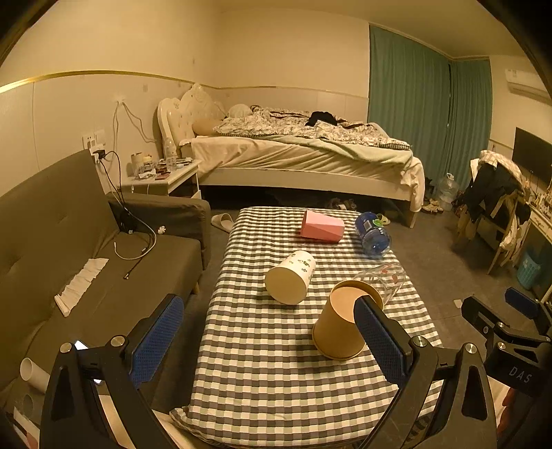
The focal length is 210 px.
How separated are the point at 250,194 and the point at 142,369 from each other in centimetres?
185.6

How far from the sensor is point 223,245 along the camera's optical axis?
133.4 cm

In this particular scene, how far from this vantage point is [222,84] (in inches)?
90.92

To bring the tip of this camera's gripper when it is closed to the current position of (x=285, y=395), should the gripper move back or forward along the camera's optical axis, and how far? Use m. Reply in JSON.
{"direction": "forward", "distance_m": 0.078}

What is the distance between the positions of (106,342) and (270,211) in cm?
62.1

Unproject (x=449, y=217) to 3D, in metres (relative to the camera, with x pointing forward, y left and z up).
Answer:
(1.850, -2.184, 0.238)

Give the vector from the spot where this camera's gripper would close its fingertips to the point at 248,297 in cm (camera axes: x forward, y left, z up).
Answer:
(21.5, 3.3, -6.8)

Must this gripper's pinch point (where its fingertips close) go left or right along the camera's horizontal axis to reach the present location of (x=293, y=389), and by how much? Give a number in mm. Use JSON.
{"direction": "right", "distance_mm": 32}

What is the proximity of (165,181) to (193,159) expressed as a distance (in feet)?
1.454

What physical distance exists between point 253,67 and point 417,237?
277.4 cm

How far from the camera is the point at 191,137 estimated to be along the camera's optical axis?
1.586 m

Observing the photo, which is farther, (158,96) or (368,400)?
(158,96)

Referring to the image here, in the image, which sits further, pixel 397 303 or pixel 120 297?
pixel 120 297

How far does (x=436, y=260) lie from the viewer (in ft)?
3.970

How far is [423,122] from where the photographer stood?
7.429 feet

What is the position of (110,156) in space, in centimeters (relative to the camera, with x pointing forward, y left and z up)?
(88.9, 88.6, 45.1)

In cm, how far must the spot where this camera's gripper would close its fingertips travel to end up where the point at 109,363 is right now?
9.9

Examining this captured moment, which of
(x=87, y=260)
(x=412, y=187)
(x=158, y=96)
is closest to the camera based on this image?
(x=87, y=260)

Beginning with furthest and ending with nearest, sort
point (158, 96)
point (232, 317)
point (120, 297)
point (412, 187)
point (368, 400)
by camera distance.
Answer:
point (412, 187) > point (158, 96) > point (120, 297) > point (232, 317) > point (368, 400)

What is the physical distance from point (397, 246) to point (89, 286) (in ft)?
5.930

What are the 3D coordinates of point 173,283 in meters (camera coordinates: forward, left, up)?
(0.648, 0.315, -0.156)

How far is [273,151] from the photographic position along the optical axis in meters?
1.399

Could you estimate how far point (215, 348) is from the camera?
0.862 feet

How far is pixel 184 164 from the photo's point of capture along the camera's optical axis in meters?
1.231

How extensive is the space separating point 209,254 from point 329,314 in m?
0.802

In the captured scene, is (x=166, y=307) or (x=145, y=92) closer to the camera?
(x=166, y=307)

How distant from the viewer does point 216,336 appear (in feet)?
0.915
